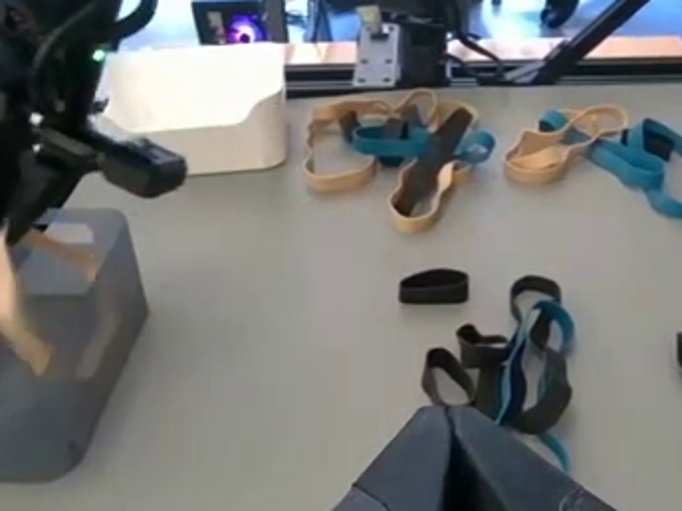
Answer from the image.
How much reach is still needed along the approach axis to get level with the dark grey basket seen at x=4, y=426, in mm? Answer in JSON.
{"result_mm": 224}
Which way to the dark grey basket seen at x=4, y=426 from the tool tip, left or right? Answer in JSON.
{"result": "left"}
